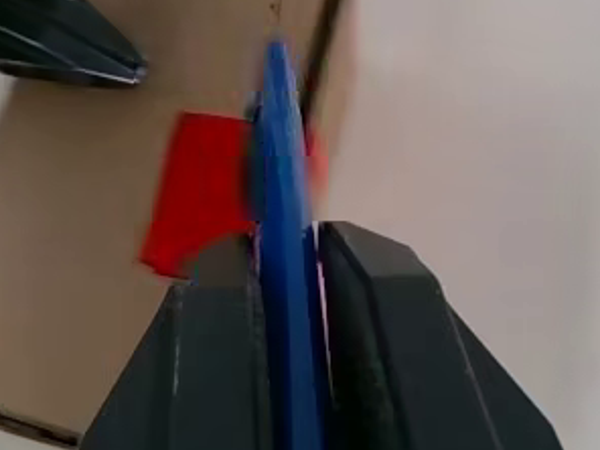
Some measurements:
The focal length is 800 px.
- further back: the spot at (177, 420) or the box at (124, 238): box at (124, 238)
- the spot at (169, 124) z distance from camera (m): 0.211
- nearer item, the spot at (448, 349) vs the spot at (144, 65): spot at (448, 349)
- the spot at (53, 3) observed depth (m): 0.207
